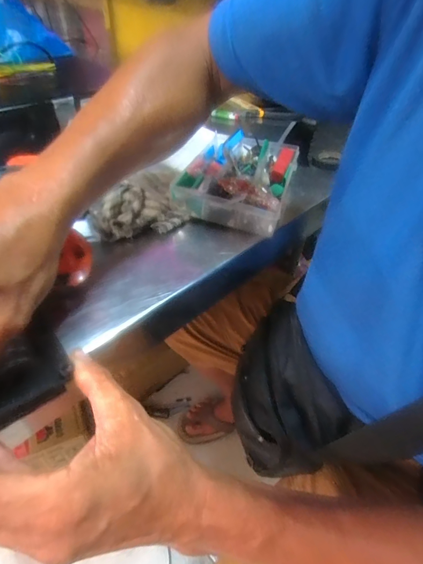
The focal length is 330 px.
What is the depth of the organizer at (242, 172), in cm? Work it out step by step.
Edge pixels: (175, 180), (291, 179)
Real size ≈ 15.9 cm
Size in pixels = √((291 - 175)² + (180 - 179)²) = 116 px
Distance from the camera = focal length · real size / size in pixels = 330 · 15.9 / 116 = 45.2 cm
